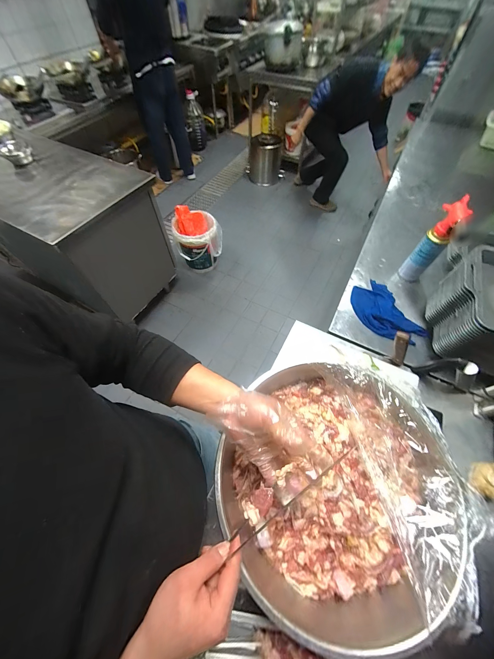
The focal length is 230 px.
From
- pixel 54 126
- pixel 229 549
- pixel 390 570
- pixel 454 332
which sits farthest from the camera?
pixel 54 126

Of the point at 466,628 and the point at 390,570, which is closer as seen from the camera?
the point at 466,628

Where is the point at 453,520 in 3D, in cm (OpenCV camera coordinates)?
(31.7, 29.3, 36.0)

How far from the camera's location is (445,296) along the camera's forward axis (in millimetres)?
624

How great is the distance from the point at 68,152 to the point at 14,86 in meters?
0.994

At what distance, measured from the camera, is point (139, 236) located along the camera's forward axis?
145.6 centimetres

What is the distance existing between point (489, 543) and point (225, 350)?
1.307m

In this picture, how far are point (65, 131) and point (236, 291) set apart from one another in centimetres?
163.5

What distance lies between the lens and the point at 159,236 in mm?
1481

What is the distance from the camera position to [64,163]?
1207mm

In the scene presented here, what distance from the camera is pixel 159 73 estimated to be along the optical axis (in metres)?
1.833

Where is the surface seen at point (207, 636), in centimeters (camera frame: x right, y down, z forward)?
(-3.8, 29.5, 22.5)

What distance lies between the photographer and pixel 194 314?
1742 mm

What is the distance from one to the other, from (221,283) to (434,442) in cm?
170.5

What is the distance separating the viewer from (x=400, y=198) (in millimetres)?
1084

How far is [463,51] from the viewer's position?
144.1 cm

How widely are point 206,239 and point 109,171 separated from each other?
0.625 m

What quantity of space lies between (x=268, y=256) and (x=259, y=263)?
0.368 ft

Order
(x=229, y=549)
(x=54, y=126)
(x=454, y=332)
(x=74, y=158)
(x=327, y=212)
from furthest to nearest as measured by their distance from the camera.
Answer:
(x=327, y=212) → (x=54, y=126) → (x=74, y=158) → (x=454, y=332) → (x=229, y=549)

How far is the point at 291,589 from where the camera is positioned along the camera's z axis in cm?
36.8

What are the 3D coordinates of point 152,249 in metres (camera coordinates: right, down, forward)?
(-0.619, -0.523, 1.542)

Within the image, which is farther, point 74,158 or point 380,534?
point 74,158

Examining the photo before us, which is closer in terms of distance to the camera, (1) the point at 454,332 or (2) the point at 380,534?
(2) the point at 380,534
